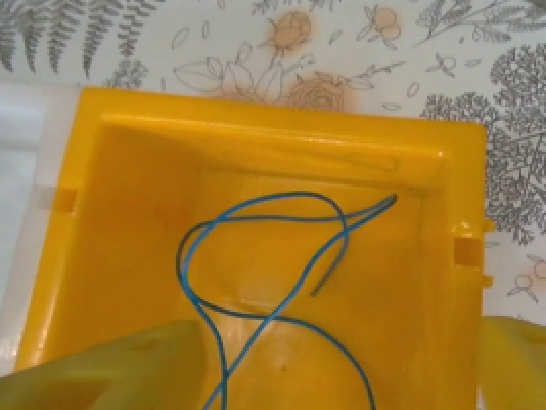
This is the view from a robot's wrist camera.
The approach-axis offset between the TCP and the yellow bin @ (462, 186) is 4.0 cm.
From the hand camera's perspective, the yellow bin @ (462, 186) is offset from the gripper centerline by 1.4 cm up.
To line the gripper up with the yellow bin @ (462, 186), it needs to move 3.3 cm to the right.
